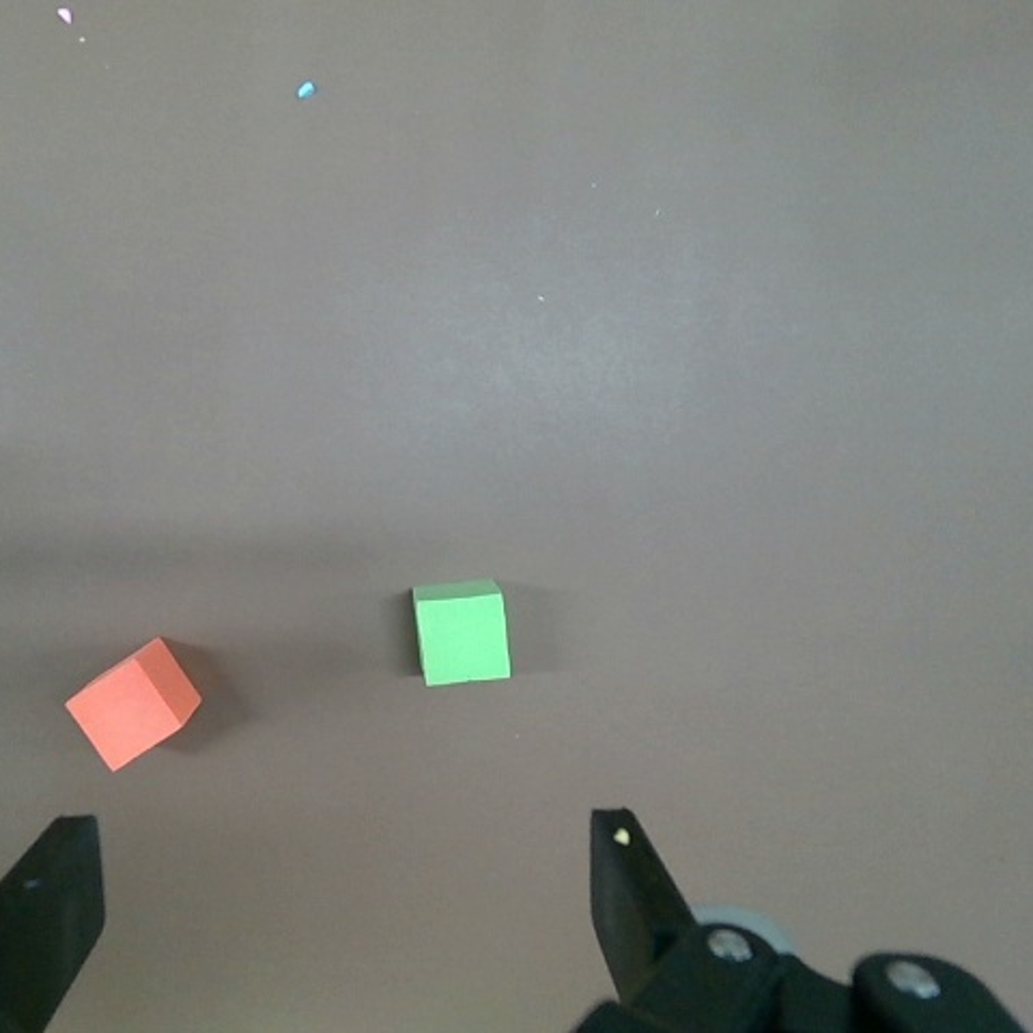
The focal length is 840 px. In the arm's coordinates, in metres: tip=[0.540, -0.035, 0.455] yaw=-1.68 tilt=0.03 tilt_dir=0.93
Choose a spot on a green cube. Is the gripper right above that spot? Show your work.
Green cube: pixel (463, 625)
Where the gripper would land: (400, 539)
Gap right in the image: about 0.044 m
Gap up in the image: about -0.052 m
Image right, in the arm's axes = (cos(yaw), sin(yaw)) = (cos(-1.68), sin(-1.68)) = (-0.109, -0.994)
Image up, in the arm's axes = (-sin(yaw), cos(yaw)) = (0.994, -0.109)
Move = gap right * image right + gap up * image up = 0.044 * (-0.109, -0.994) + (-0.052) * (0.994, -0.109) = (-0.056, -0.038) m
Goal = tip + move = (0.540, -0.035) + (-0.056, -0.038) = (0.484, -0.073) m
Length of the move = sqrt((-0.056)^2 + (-0.038)^2) = 0.068 m
Lined up (within 0.02 m)? 0.068 >= 0.02, so no
